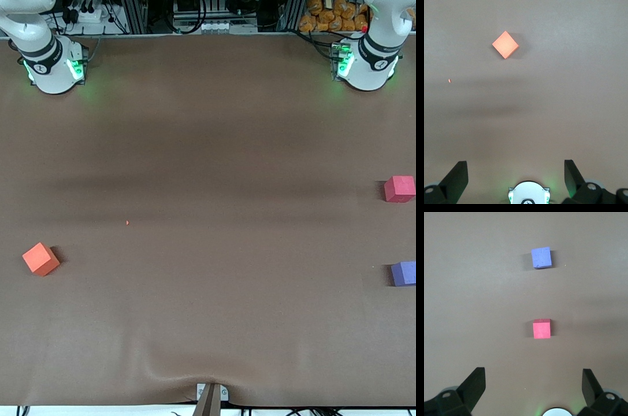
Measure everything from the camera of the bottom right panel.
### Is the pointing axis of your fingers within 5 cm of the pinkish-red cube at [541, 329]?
yep

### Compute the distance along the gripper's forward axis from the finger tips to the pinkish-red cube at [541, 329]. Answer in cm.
Still 42.9 cm.

